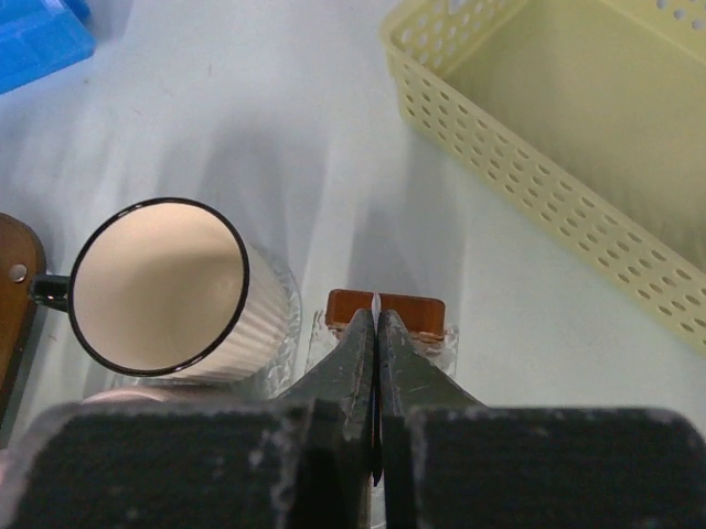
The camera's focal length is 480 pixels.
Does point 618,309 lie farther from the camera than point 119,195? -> nope
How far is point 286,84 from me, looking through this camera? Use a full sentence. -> Seen from the camera, point 286,84 lies at a depth of 14.6 inches.
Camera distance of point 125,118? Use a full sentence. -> The scene depth at point 125,118 is 14.9 inches.
